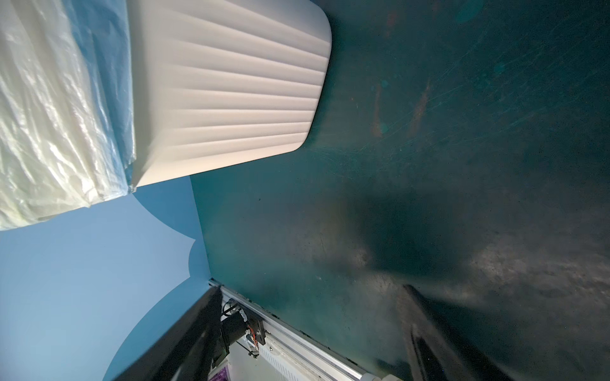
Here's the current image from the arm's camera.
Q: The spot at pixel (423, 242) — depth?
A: 23.4 cm
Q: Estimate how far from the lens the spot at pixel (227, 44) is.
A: 17.8 cm
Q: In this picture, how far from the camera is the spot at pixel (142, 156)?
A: 17.6 cm
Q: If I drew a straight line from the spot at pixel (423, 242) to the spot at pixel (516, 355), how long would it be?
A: 11.4 cm
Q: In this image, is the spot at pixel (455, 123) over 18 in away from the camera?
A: no
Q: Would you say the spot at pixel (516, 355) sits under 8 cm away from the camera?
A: no
